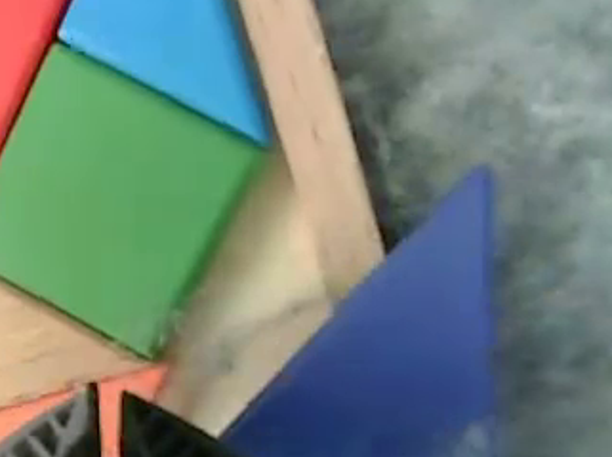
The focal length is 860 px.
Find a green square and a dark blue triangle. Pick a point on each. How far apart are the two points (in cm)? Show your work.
Green square: at (113, 191), depth ≈ 12.6 cm
Dark blue triangle: at (372, 423), depth ≈ 12.2 cm
Difference across the image ≈ 5.0 cm
Depth difference = 12.6 - 12.2 = 0.4 cm
Total distance = √(difference across the image² + depth difference²) = √(5.0² + 0.4²) = 5.0 cm
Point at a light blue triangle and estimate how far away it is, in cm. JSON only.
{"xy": [151, 14], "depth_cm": 12.2}
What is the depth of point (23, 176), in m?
0.128
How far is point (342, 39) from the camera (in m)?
0.125
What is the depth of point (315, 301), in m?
0.129
